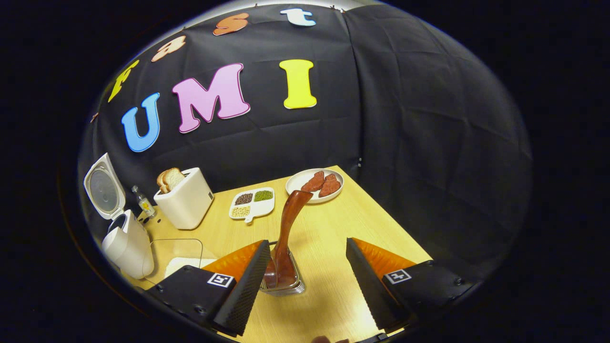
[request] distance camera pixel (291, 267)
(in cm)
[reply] 19
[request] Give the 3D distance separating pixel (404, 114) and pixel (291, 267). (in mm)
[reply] 779
